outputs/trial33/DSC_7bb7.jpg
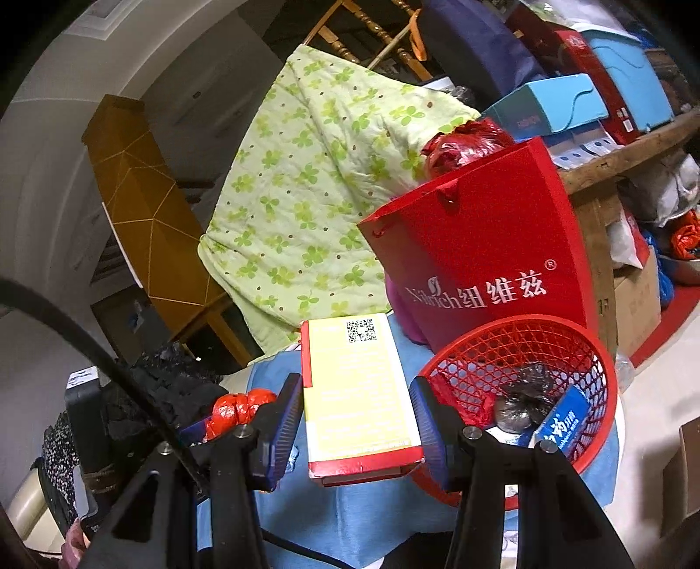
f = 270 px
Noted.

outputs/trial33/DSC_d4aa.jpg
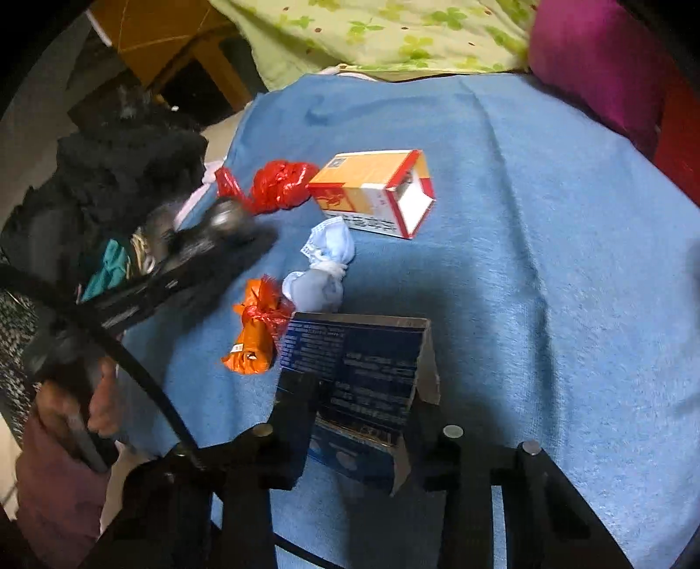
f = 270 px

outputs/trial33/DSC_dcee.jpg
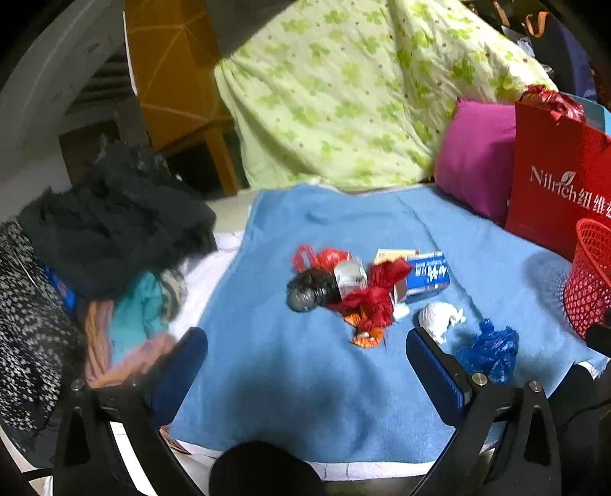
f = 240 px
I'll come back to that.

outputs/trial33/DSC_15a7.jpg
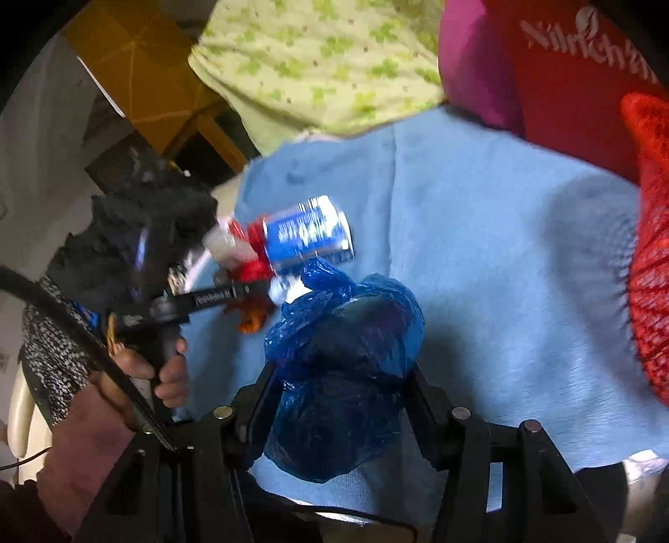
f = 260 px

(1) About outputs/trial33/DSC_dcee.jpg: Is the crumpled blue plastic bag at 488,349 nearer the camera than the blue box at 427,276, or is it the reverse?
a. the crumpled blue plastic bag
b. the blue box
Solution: a
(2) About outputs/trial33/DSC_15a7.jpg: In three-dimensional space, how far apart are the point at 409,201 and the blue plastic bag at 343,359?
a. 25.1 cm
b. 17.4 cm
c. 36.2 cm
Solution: a
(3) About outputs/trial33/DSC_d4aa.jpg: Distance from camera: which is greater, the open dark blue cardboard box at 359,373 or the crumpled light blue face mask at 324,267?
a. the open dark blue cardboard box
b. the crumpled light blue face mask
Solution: b
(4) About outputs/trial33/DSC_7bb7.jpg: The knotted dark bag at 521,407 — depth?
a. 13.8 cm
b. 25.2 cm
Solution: b
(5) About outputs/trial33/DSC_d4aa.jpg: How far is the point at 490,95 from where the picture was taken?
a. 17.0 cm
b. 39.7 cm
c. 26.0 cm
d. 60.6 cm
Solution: c
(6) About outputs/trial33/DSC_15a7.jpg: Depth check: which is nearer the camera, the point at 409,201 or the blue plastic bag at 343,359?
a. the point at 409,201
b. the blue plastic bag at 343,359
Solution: b
